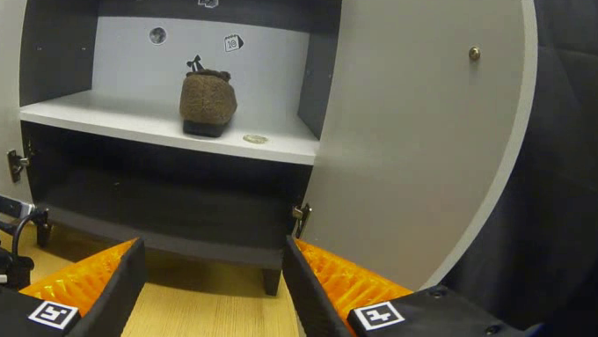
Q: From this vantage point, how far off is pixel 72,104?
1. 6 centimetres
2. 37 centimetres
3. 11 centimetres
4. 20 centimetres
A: 2
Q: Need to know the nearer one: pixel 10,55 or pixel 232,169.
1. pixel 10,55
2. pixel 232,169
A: 1
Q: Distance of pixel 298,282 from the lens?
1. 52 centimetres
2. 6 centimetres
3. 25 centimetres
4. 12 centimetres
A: 4
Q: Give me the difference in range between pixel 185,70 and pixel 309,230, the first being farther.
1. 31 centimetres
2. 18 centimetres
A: 2
